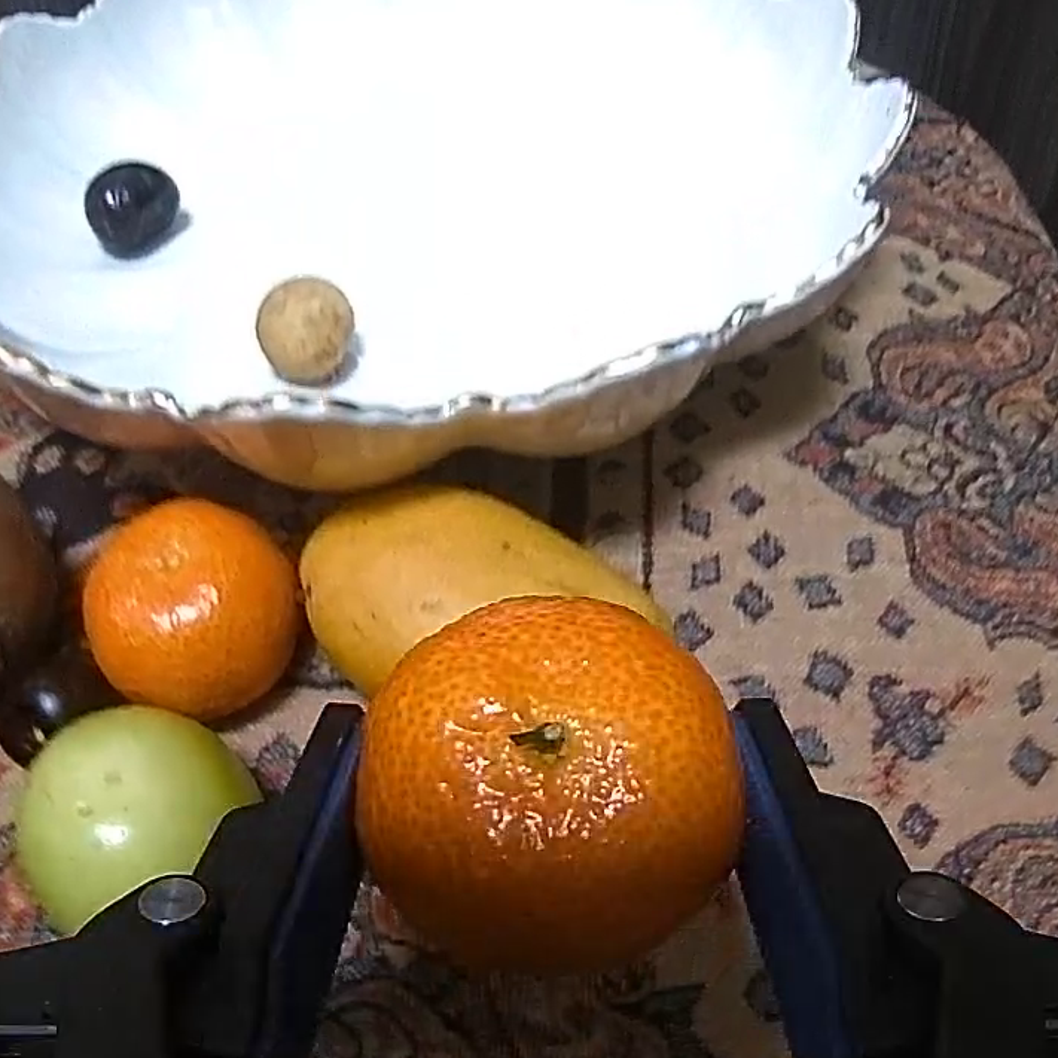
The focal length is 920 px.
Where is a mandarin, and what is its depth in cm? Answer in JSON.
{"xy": [552, 805], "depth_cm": 8.9}
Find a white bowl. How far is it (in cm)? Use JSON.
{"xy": [570, 159], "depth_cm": 29.4}
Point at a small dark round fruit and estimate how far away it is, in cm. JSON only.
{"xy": [131, 200], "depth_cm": 24.6}
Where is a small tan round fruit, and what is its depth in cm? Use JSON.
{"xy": [305, 322], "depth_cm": 21.5}
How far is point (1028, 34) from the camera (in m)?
0.39
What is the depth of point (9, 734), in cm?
16.0
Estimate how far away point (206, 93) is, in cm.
29.9
